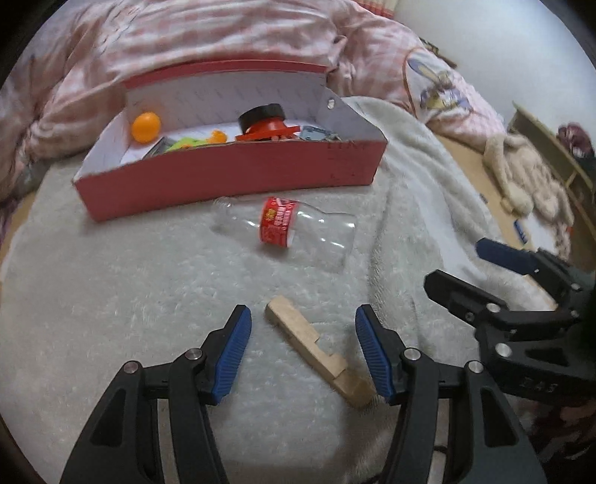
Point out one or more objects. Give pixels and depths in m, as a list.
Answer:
- slanted wood block [317, 352]: 0.106 m

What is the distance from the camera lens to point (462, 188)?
0.800 feet

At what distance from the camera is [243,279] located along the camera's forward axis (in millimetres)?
138

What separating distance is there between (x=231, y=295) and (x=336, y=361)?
7.1 cm

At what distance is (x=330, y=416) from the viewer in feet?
0.30

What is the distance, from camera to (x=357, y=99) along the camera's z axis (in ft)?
1.09

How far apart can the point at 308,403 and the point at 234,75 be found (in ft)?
1.09

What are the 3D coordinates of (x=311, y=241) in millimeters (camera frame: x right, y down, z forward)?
(9, -1, 164)

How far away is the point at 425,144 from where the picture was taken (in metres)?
0.29

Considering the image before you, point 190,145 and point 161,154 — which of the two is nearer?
point 161,154

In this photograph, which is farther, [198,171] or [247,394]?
[198,171]

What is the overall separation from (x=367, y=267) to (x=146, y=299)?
0.15m

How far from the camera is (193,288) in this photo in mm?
129

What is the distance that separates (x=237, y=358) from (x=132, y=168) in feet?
0.47

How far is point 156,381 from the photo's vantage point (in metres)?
0.06

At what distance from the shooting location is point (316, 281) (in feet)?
0.47

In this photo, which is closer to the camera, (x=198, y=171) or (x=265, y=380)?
(x=265, y=380)

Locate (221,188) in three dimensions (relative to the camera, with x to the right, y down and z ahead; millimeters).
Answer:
(-61, -43, 172)
